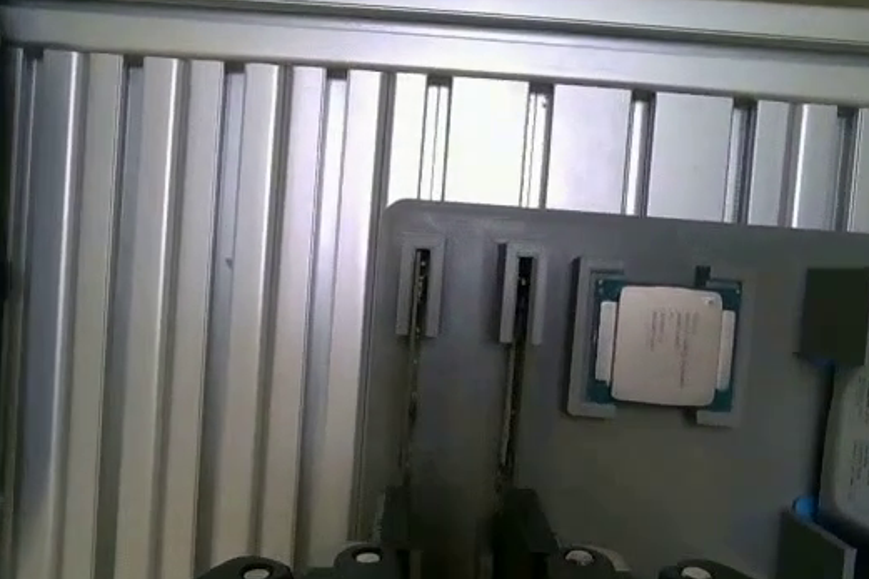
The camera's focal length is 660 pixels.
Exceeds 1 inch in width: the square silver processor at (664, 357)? yes
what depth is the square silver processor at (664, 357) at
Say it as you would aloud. nine inches
